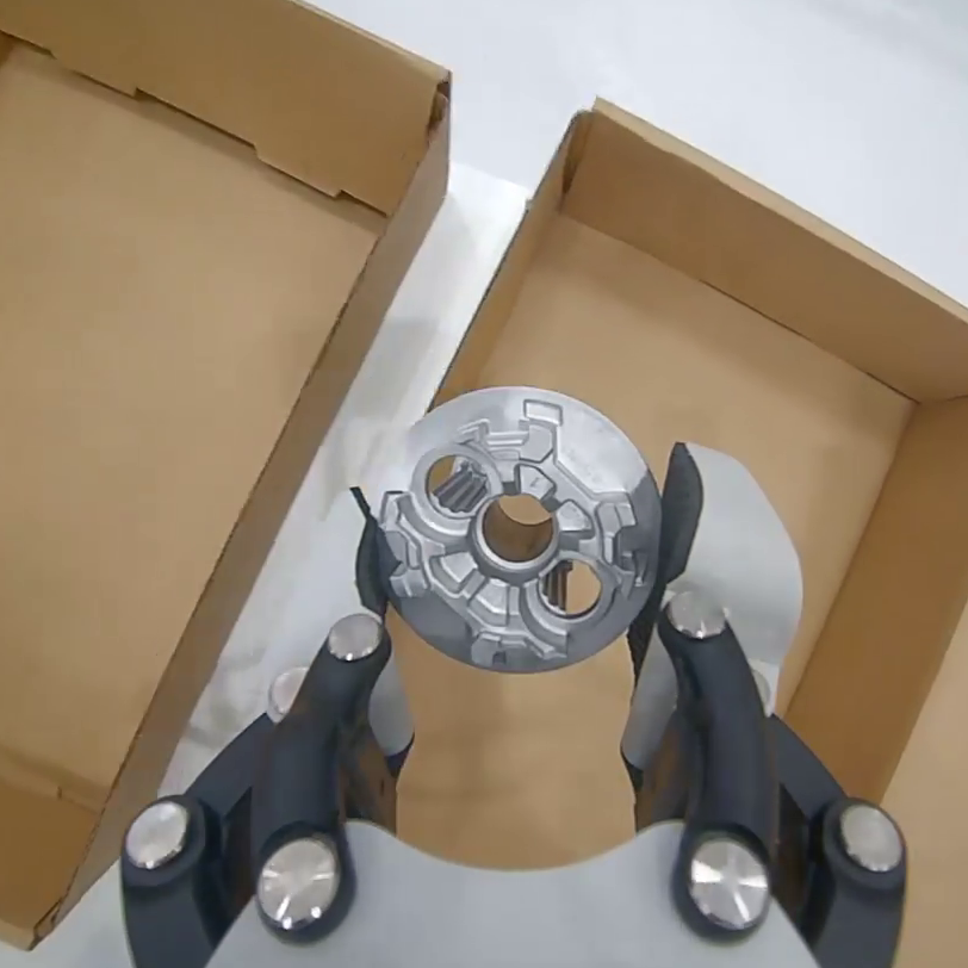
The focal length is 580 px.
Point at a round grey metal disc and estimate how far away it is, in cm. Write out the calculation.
Location: (491, 607)
Edge pixels: (518, 388), (518, 670)
Size in the image = 670 − 388 = 282 px
Actual size ≈ 5.6 cm
Distance from the camera = focal length × actual size ÷ size in the image = 580 × 5.6 ÷ 282 = 11.5 cm
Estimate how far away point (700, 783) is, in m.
0.066
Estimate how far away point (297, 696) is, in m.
0.080
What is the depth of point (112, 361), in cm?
24.8
